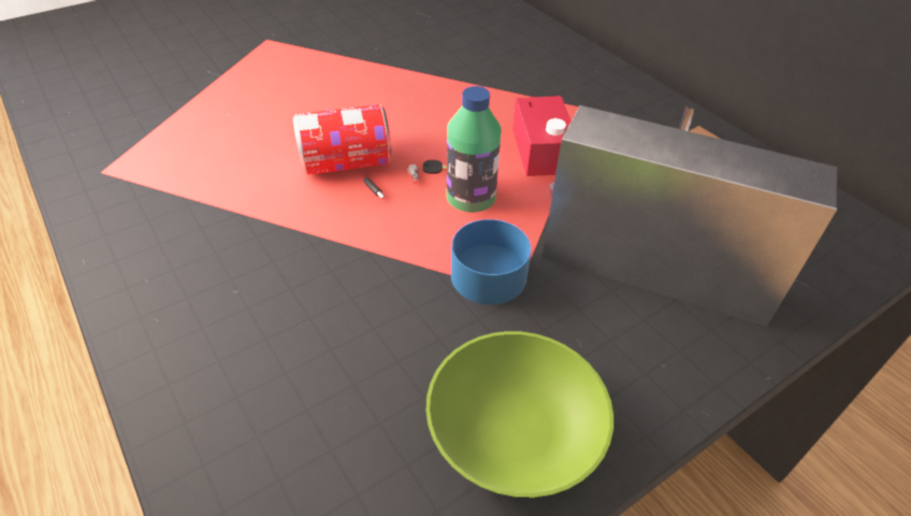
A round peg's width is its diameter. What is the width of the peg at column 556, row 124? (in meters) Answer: 0.022
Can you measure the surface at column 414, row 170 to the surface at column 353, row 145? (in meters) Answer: 0.081
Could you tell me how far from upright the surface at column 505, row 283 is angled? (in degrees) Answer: 0
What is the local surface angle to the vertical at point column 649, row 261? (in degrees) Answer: 0
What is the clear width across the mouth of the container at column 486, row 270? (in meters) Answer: 0.079
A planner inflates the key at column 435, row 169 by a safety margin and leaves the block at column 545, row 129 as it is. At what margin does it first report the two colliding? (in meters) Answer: 0.072
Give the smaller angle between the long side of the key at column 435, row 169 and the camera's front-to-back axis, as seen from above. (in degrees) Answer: 86
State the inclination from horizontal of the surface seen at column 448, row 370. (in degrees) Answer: 61
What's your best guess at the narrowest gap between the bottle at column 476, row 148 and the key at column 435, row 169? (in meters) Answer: 0.018
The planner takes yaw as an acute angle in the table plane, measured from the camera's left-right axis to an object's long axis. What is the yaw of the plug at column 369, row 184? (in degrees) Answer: 53
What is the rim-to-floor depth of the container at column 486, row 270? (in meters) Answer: 0.037
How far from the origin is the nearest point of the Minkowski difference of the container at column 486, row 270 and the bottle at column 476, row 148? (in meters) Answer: 0.061
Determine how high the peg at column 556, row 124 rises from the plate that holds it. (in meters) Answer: 0.009
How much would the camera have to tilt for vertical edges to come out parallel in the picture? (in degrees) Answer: 46
